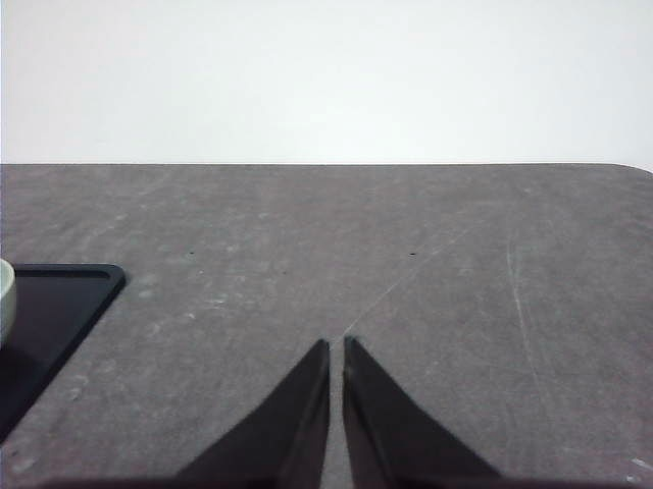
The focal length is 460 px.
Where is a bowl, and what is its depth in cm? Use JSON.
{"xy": [5, 302], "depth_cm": 29.9}
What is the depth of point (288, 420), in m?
0.082
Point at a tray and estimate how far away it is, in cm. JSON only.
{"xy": [56, 306], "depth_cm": 38.5}
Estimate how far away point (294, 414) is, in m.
0.084
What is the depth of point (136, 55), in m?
0.662
